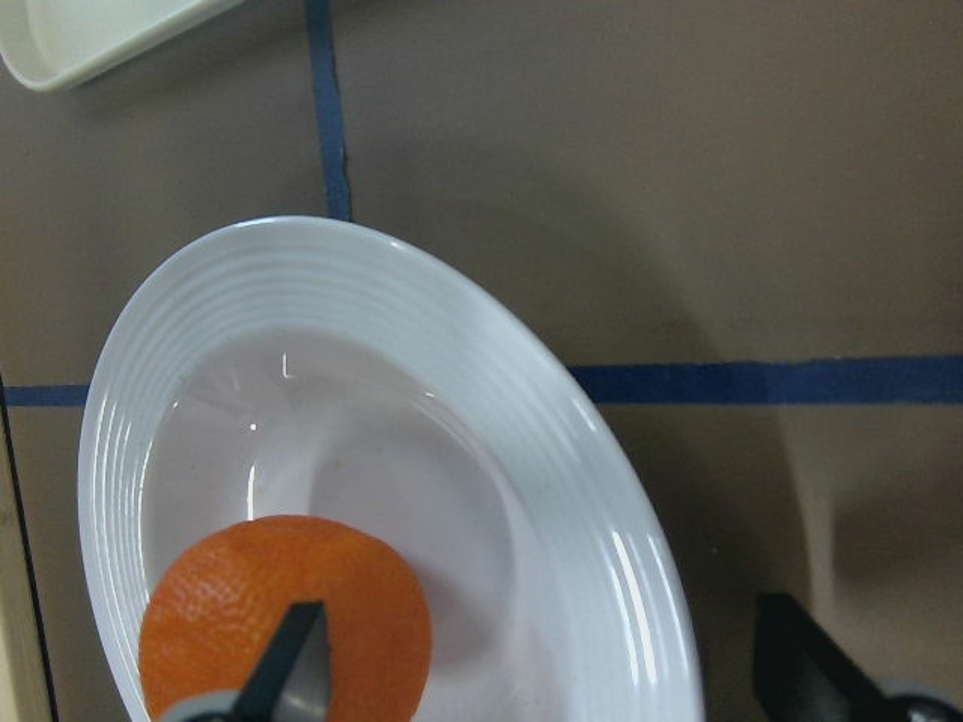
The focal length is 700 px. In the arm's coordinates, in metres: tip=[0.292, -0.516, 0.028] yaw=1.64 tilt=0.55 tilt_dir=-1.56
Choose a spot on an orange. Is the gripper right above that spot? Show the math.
Orange: pixel (218, 602)
Spot straight below the gripper: (548, 602)
Offset right in the image: about -0.068 m
Offset up in the image: about 0.002 m
Image right, in the arm's axes = (cos(yaw), sin(yaw)) = (cos(1.64), sin(1.64)) = (-0.069, 0.998)
Image up, in the arm's axes = (-sin(yaw), cos(yaw)) = (-0.998, -0.069)
Move = offset right * image right + offset up * image up = -0.068 * (-0.069, 0.998) + 0.002 * (-0.998, -0.069) = (0.003, -0.068) m
Goal = tip + move = (0.292, -0.516) + (0.003, -0.068) = (0.295, -0.584) m
Distance to move = sqrt(0.003^2 + (-0.068)^2) = 0.068 m
Lined up (within 0.02 m)? 0.068 >= 0.02, so no
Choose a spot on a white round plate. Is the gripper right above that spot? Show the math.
White round plate: pixel (303, 367)
Spot straight below the gripper: (548, 602)
Offset right in the image: about -0.080 m
Offset up in the image: about 0.054 m
Image right, in the arm's axes = (cos(yaw), sin(yaw)) = (cos(1.64), sin(1.64)) = (-0.069, 0.998)
Image up, in the arm's axes = (-sin(yaw), cos(yaw)) = (-0.998, -0.069)
Move = offset right * image right + offset up * image up = -0.080 * (-0.069, 0.998) + 0.054 * (-0.998, -0.069) = (-0.048, -0.084) m
Goal = tip + move = (0.292, -0.516) + (-0.048, -0.084) = (0.244, -0.600) m
Distance to move = sqrt((-0.048)^2 + (-0.084)^2) = 0.097 m
Lined up (within 0.02 m)? 0.097 >= 0.02, so no
